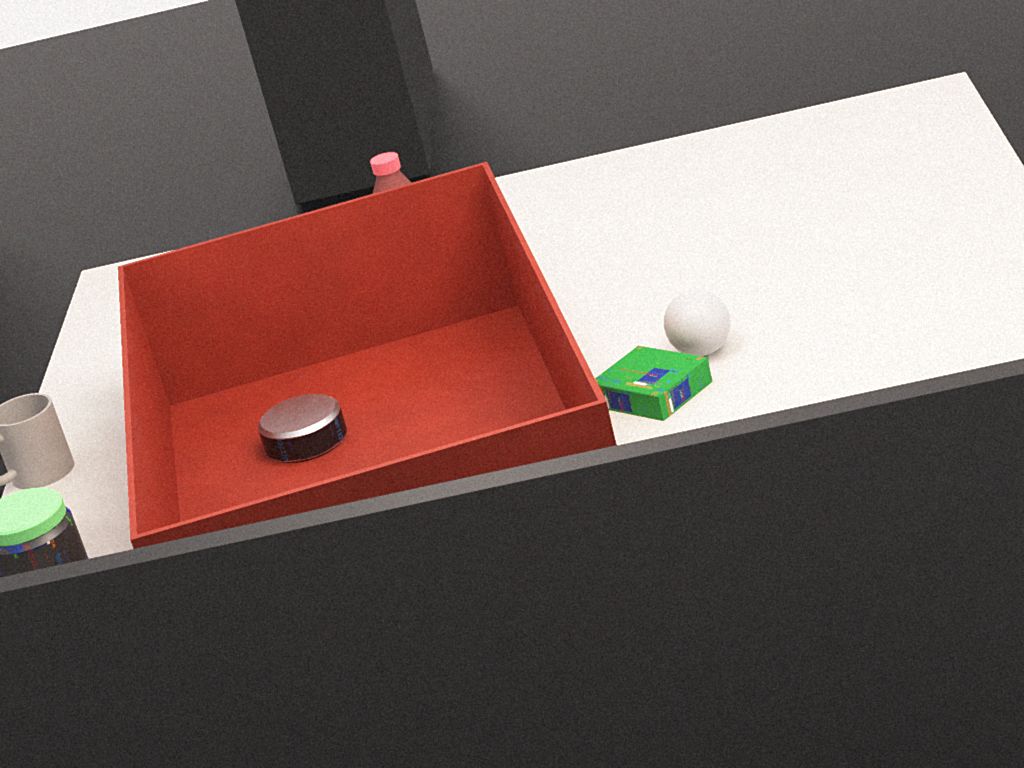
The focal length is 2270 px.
The distance from the camera to the can near 302,428 is 7.3ft.
The range from the camera to the ball near 697,322 is 7.3ft.
The real-world distance between the box near 653,382 and the can near 302,428 is approximately 1.1ft.
Along the optical axis, pixel 413,68 is offset behind the box near 653,382 by 9.3ft.
